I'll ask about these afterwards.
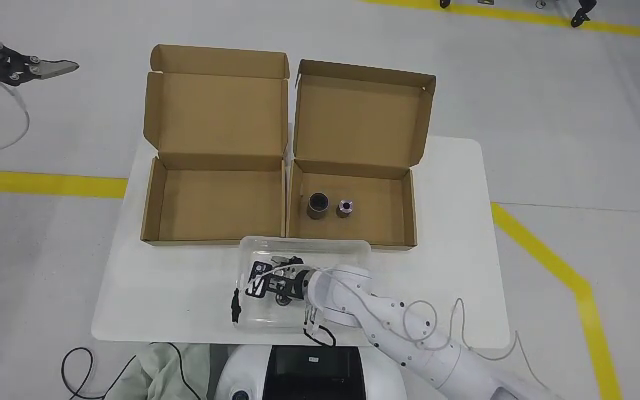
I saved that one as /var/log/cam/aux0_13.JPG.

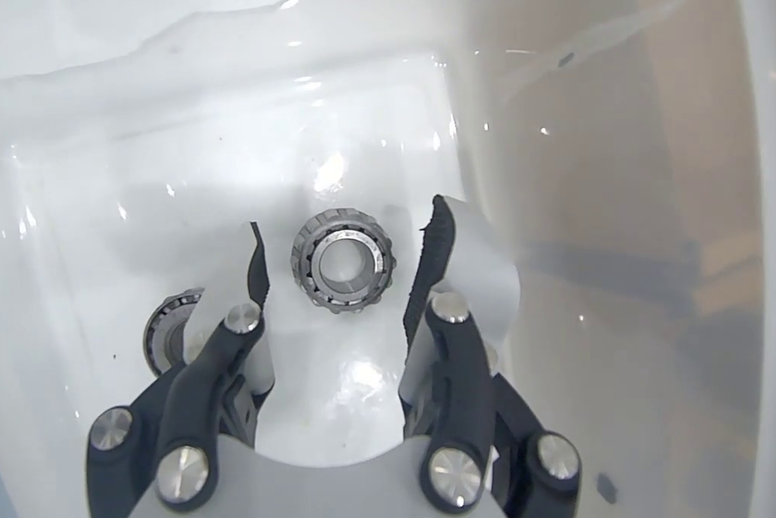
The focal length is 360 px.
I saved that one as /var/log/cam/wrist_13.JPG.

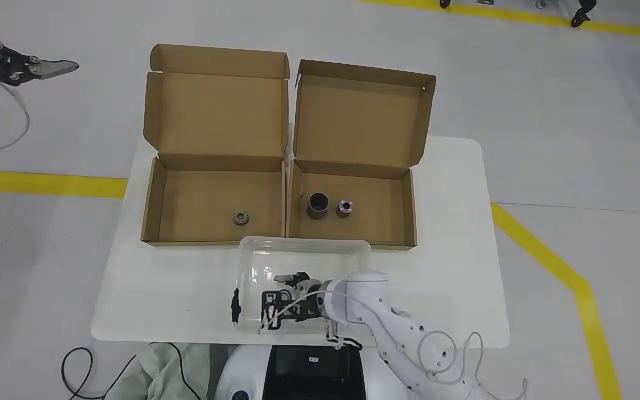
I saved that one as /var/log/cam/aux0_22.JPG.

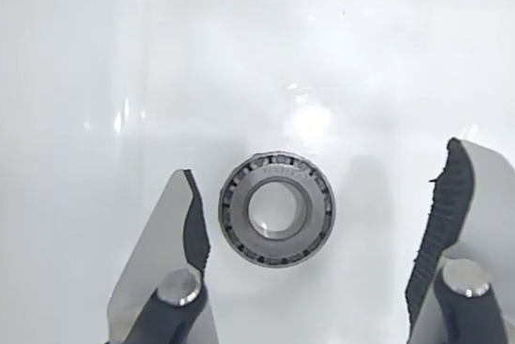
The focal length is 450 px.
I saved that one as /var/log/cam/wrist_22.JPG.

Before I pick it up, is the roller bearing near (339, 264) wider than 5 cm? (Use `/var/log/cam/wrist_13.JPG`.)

No

